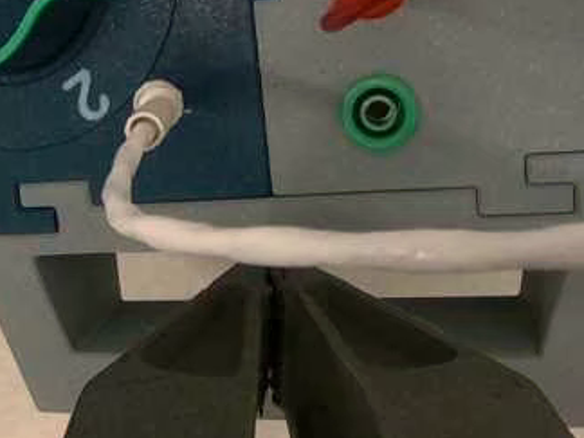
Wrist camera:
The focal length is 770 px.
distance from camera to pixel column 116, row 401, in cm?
8.0 cm

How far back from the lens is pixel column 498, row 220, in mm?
146 mm

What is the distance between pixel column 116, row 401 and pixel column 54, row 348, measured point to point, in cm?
9.8 cm

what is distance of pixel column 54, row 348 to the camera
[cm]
17.1 cm

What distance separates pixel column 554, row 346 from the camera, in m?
0.151 m

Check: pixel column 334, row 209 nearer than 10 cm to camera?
No

